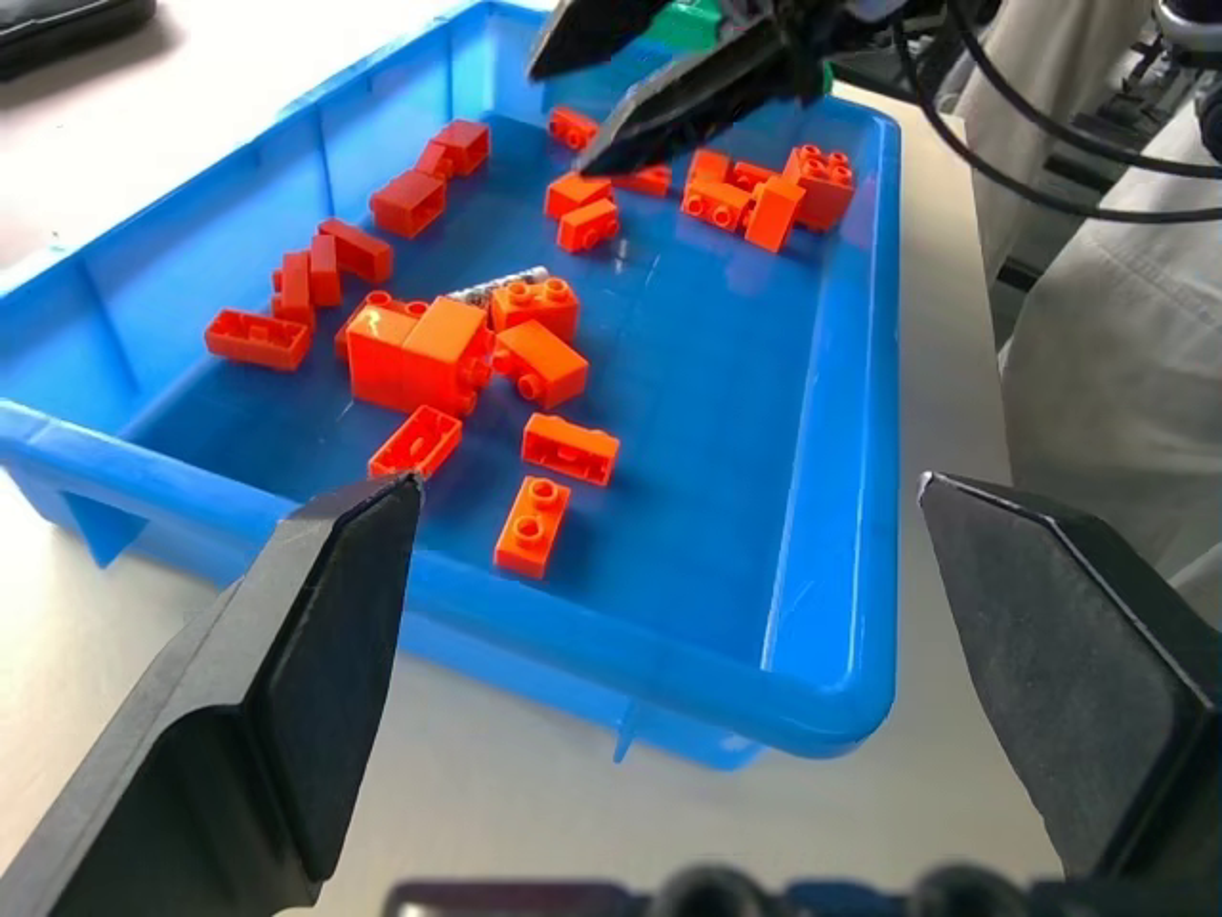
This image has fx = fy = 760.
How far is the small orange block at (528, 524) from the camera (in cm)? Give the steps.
Actual size ~ 1.5 cm
Opposite edges: (509, 518), (556, 534)
Size in pixels = sqrt((556 - 509)**2 + (534 - 518)**2) = 50 px
Distance from the camera = focal length * actual size / size in pixels = 760 * 1.5 / 50 = 22.8 cm
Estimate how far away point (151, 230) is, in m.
0.22
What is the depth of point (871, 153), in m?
0.38
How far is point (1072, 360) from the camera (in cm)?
52.8
